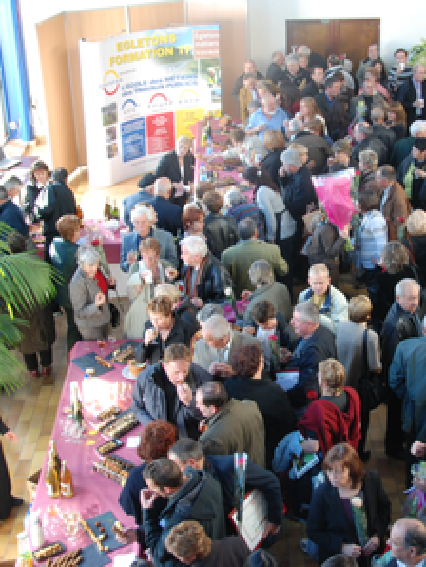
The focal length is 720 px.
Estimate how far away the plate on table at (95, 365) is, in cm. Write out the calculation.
Opposite edges: (71, 359), (113, 369)
Real span ≈ 32.2 cm
Span in the image = √((113 − 71)² + (369 − 359)²) = 43 px
Distance from the camera = focal length × real span ÷ span in the image = 720 × 32.2 ÷ 43 = 539.2 cm
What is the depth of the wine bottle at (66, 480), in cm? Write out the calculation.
Opposite edges: (64, 460), (67, 497)
Real span ≈ 21.2 cm
Span in the image = √((67 − 64)² + (497 − 460)²) = 37 px
Distance from the camera = focal length × real span ÷ span in the image = 720 × 21.2 ÷ 37 = 412.5 cm
